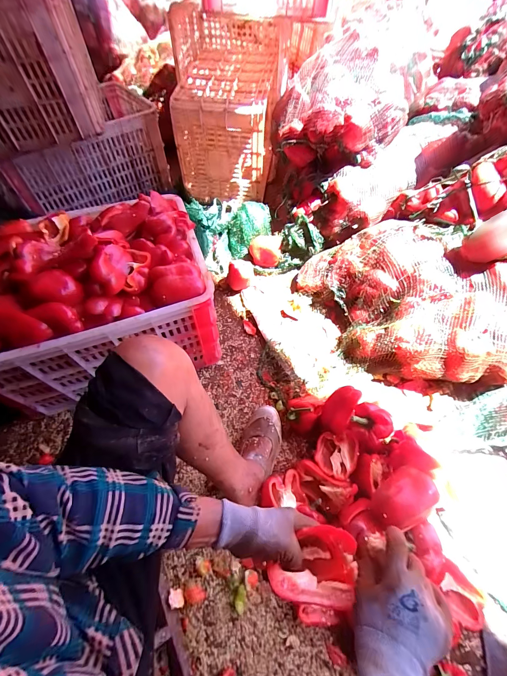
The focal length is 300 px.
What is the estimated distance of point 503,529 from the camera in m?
0.637

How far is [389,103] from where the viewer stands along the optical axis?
823 mm

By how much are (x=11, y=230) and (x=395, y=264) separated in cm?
87.4

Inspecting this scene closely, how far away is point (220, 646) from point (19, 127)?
47.62 inches

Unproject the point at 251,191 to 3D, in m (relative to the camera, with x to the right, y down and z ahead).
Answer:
(-0.006, -0.537, 1.095)

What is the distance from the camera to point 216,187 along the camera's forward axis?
110.1 centimetres

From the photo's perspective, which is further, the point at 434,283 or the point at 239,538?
the point at 434,283

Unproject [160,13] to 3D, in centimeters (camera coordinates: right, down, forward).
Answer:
(-36.7, -127.5, 117.6)

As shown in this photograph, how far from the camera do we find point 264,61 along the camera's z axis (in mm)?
1022

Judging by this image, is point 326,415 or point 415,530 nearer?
point 415,530

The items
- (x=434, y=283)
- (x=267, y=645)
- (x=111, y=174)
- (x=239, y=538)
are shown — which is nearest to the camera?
(x=239, y=538)

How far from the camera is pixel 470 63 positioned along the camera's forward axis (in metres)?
1.167

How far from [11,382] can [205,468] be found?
1.404 feet

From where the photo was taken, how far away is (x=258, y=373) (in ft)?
2.688

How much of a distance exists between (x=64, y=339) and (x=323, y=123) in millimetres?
885

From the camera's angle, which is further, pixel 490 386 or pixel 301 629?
pixel 490 386

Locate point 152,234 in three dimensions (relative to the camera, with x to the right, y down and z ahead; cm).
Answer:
(-21.5, -22.1, 63.7)

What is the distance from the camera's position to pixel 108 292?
56.1cm

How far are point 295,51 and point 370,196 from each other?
81.7 cm

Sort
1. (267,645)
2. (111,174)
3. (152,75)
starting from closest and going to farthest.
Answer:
(267,645) < (111,174) < (152,75)

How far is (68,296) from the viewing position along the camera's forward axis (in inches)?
21.20

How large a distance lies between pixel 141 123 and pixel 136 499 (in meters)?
1.064

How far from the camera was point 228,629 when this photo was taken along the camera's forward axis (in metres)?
0.556
